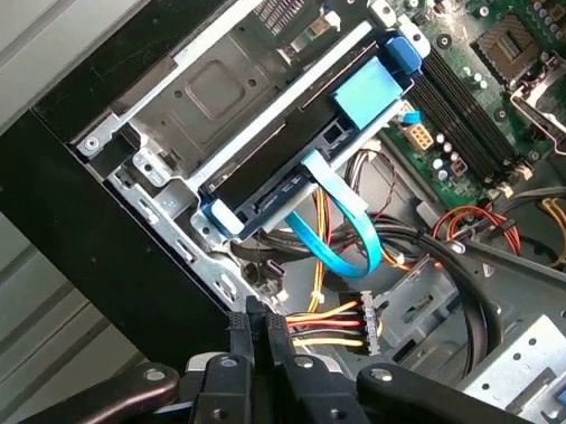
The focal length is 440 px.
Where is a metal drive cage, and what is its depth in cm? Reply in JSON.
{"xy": [210, 101], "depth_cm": 33.8}
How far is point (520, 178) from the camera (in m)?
0.358
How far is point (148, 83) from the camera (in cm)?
17.2
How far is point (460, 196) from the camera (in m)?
0.347
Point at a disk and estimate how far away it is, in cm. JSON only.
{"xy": [291, 167], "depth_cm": 19.4}
